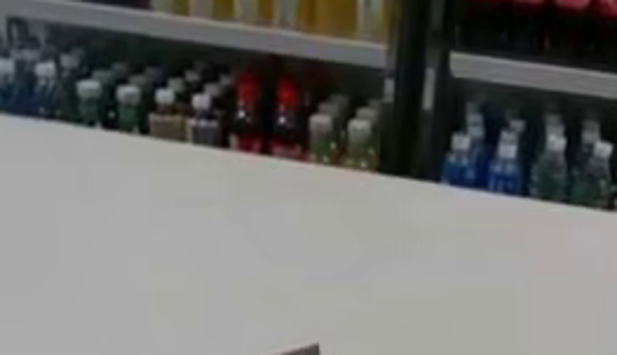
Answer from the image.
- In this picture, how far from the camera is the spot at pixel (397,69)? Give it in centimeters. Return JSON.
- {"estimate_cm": 122.6}
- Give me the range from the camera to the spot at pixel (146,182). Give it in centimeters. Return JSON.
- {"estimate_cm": 59.3}
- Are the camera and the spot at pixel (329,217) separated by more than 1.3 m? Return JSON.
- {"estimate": false}
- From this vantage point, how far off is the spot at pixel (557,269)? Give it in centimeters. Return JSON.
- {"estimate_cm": 49.9}
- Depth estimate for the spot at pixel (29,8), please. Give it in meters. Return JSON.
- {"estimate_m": 1.458}
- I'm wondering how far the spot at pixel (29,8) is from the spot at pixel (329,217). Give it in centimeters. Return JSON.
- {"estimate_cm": 107.3}
